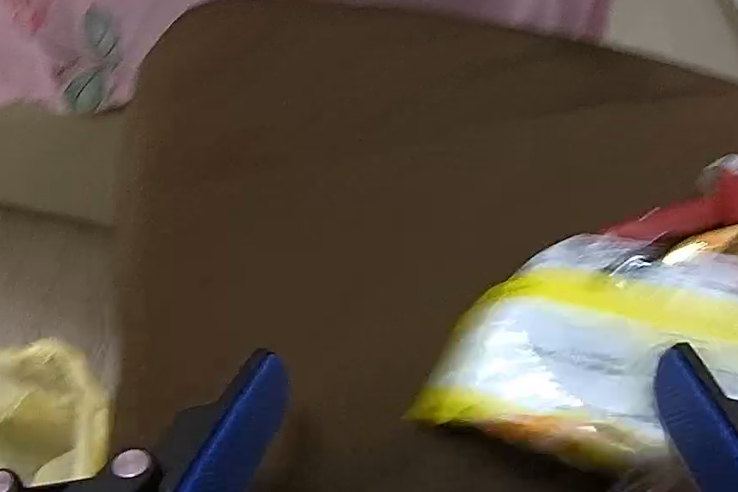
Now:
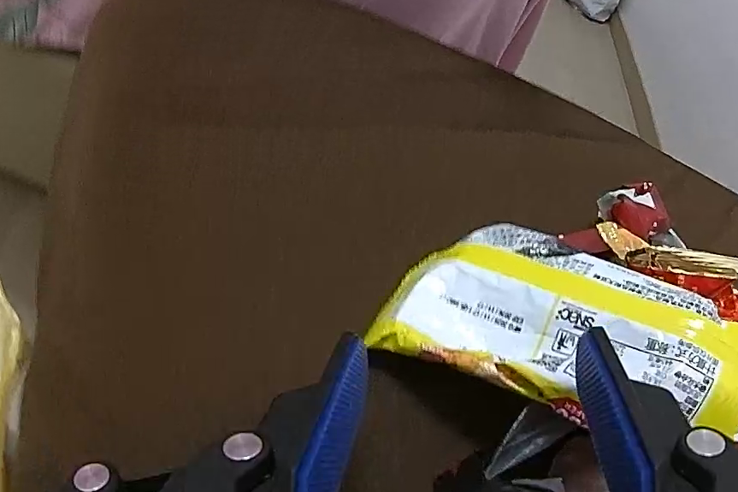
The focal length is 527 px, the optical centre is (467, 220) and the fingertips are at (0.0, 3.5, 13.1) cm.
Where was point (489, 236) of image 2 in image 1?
[566, 254]
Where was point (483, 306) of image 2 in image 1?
[573, 351]
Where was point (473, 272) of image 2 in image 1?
[554, 310]
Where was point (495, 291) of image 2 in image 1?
[583, 330]
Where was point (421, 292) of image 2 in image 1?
[498, 346]
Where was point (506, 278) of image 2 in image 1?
[594, 312]
